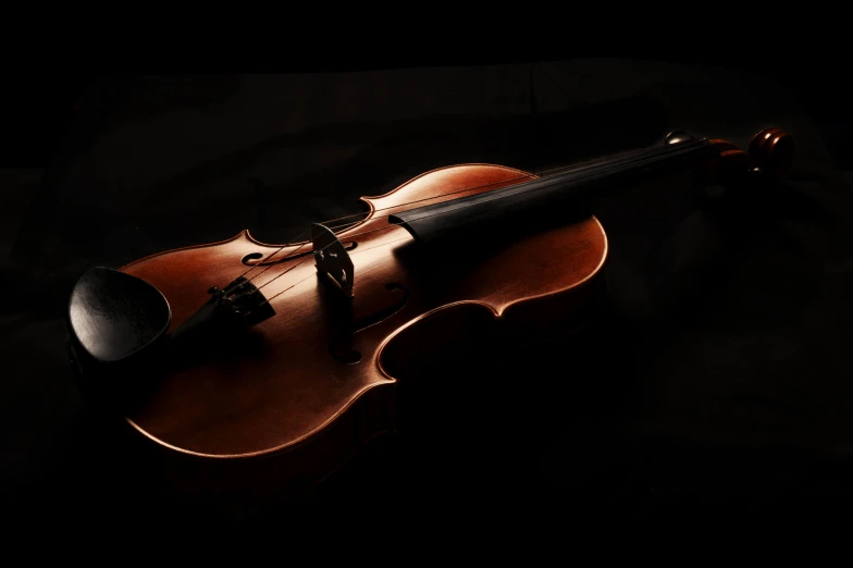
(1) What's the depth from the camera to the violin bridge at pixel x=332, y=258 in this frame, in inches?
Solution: 20.6 in.
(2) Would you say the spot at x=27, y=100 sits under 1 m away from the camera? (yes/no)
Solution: Yes.
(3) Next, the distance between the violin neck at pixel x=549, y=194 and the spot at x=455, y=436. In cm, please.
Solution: 15.9 cm.
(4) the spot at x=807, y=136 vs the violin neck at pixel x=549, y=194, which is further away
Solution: The spot at x=807, y=136.
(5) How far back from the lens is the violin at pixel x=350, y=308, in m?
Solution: 0.517 m.
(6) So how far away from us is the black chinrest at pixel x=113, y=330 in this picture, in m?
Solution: 0.467 m.
